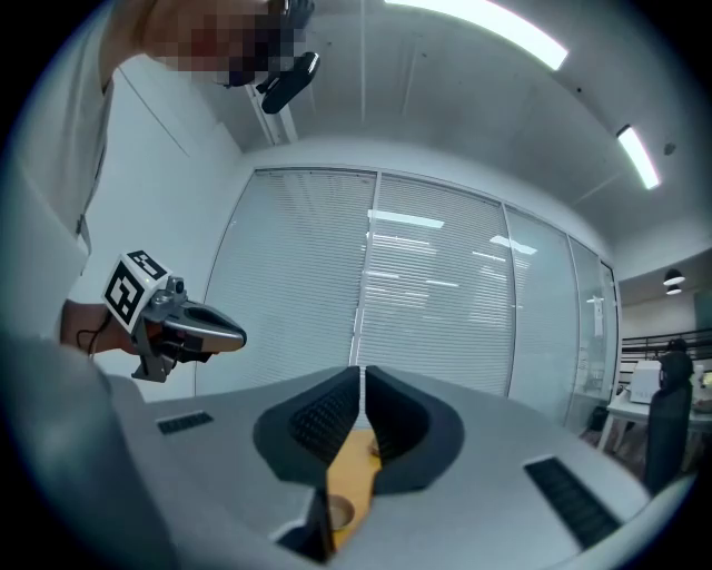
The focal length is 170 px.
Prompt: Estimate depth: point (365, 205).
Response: 109.4 cm

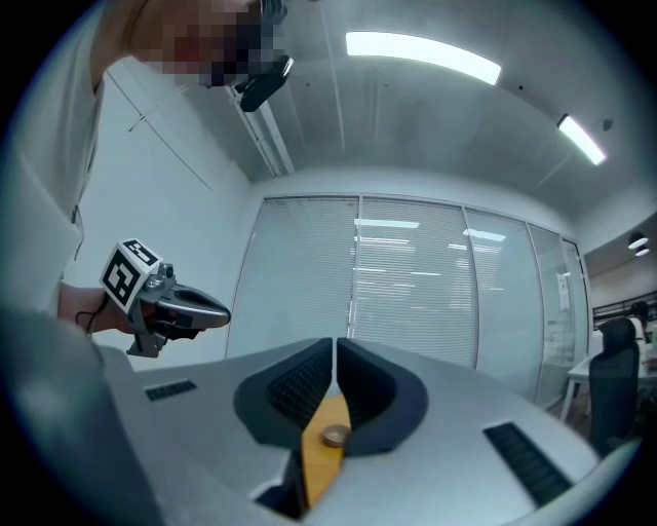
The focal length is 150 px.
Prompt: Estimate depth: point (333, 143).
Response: 180.5 cm

